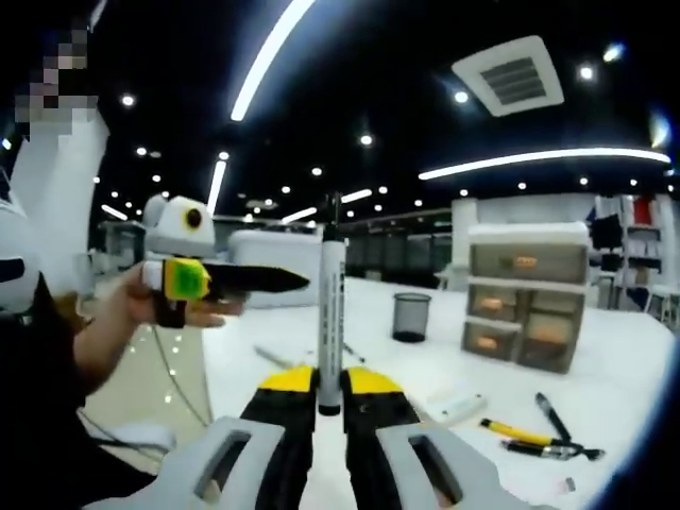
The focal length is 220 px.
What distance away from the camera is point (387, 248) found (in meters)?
5.68

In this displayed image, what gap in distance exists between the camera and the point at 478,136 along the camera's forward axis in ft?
7.89

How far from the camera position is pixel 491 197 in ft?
13.98

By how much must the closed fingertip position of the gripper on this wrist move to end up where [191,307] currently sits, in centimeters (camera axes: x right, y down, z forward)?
(-16.1, -0.8, 7.4)

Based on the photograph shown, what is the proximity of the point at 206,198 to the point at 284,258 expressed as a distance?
5.95m

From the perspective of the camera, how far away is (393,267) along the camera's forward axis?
5.55 metres

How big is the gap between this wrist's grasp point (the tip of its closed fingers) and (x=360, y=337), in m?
0.37

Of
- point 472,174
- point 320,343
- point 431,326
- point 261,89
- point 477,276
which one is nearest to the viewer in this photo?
point 320,343

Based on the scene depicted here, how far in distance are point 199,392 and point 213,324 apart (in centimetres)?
177.3

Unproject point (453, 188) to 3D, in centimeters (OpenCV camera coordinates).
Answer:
(284.0, -176.9, 461.9)

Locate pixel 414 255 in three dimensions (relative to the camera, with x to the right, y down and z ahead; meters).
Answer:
(1.989, -0.181, 5.279)

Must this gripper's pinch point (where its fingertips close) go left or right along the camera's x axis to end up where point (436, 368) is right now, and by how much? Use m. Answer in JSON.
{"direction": "right", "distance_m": 0.143}

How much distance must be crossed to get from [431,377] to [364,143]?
3415 mm

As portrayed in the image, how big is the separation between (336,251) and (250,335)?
0.41 metres

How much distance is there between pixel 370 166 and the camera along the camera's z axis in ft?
13.38

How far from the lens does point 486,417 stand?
0.16 meters

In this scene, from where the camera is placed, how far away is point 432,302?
874 mm

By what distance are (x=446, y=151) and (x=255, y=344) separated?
3.93m

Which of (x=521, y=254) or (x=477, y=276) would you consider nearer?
(x=521, y=254)

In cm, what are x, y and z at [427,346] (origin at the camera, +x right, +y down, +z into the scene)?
(18.9, 16.9, 40.3)

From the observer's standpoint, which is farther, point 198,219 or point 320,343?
point 198,219

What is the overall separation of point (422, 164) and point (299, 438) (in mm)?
4432

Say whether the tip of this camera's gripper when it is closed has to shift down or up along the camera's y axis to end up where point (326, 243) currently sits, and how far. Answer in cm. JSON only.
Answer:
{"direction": "up", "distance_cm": 6.6}

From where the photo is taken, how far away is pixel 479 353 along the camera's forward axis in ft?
1.02

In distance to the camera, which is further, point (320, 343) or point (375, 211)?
point (375, 211)

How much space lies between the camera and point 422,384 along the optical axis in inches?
9.58

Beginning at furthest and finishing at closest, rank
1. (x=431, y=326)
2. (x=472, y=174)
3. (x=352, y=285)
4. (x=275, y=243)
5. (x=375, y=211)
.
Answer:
(x=375, y=211) > (x=472, y=174) > (x=352, y=285) > (x=275, y=243) > (x=431, y=326)
